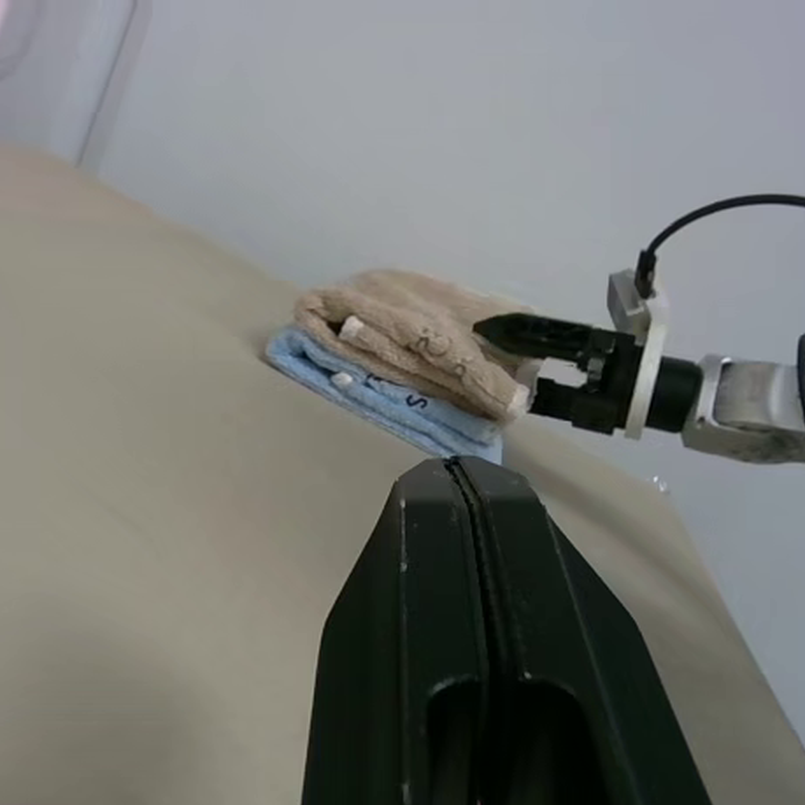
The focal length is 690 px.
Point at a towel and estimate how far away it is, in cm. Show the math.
Position in the image: (402, 325)
Opposite edges: (302, 298), (535, 371)
Size in the image = √((535 - 302)² + (371 - 298)²) = 244 px
True size ≈ 15.6 cm
Distance from the camera = focal length × true size / size in the image = 690 × 15.6 / 244 = 44.1 cm
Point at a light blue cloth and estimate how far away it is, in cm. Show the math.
Position in the image: (444, 430)
Opposite edges: (268, 343), (500, 457)
Size in the image = √((500 - 268)² + (457 - 343)²) = 258 px
True size ≈ 16.4 cm
Distance from the camera = focal length × true size / size in the image = 690 × 16.4 / 258 = 43.9 cm
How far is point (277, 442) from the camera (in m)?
0.333
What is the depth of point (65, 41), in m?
0.729
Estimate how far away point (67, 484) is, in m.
0.220
